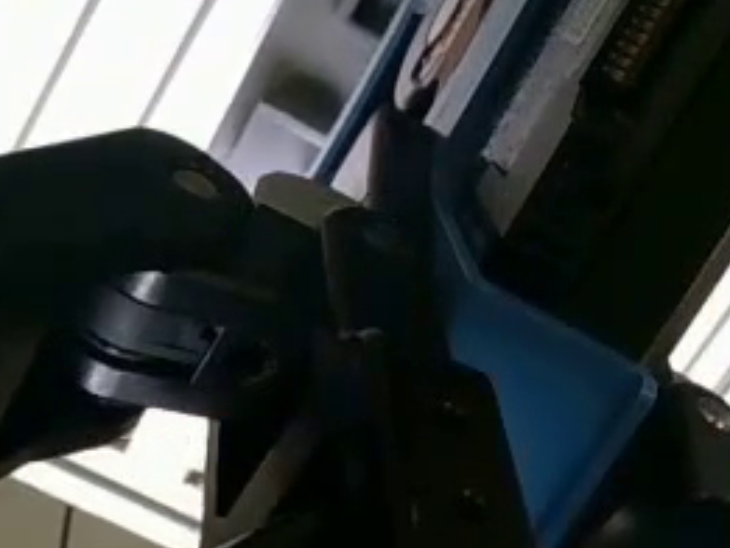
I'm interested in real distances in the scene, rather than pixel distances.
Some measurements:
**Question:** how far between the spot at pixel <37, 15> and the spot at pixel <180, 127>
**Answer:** about 7.3 centimeters

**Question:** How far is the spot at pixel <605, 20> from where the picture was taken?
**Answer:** about 13.0 centimeters

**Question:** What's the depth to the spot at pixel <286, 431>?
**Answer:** about 10.7 centimeters

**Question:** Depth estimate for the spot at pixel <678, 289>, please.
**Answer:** about 12.7 centimeters

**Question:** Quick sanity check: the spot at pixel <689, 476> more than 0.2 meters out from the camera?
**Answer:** no

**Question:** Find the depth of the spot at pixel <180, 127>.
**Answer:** about 48.8 centimeters

